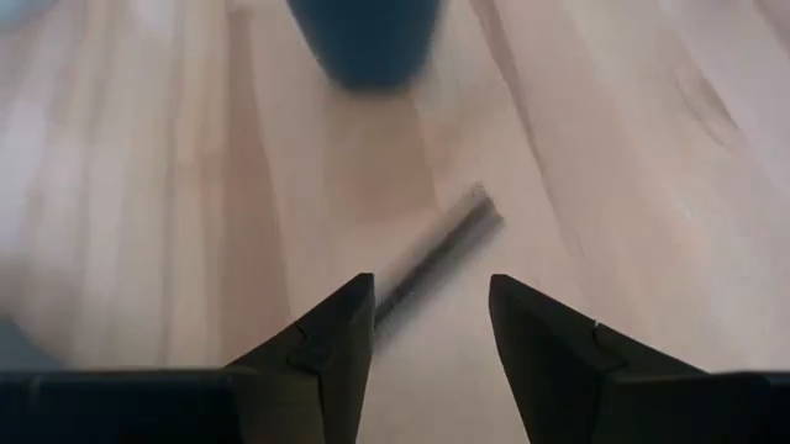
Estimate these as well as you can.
how far is the slate-blue cup near column 368, row 36 in front of gripper along the direction its pointing
I need it in mm.
Approximately 84 millimetres.
L/R offset to the slate-blue cup near column 368, row 36 from the tips (mm)?
Left by 23 millimetres.
